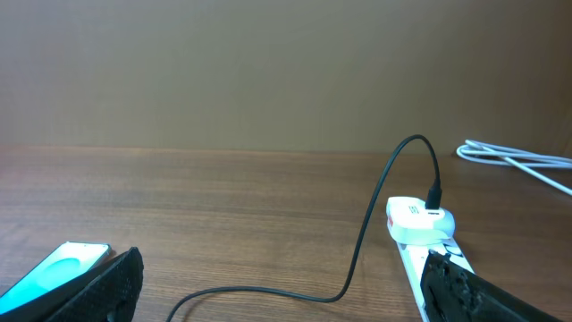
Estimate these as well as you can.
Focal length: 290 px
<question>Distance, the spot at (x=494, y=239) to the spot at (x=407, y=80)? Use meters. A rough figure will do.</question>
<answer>0.32 meters</answer>
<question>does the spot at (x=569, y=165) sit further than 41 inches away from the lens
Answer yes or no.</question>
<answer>No</answer>
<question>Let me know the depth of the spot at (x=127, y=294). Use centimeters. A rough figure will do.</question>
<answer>9 centimeters</answer>
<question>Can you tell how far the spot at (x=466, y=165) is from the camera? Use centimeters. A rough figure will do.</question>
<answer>57 centimeters</answer>
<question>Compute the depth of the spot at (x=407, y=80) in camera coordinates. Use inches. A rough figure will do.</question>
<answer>22 inches</answer>
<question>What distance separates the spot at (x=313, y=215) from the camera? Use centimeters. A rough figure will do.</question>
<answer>43 centimeters</answer>
